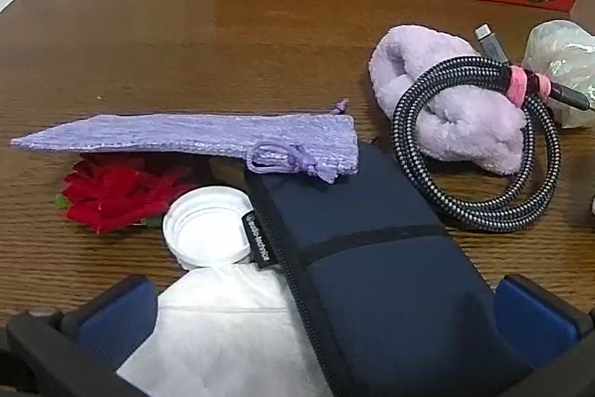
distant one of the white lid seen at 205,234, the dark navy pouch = the white lid
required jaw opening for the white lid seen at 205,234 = 1.3 inches
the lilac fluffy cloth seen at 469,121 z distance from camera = 9.4 inches
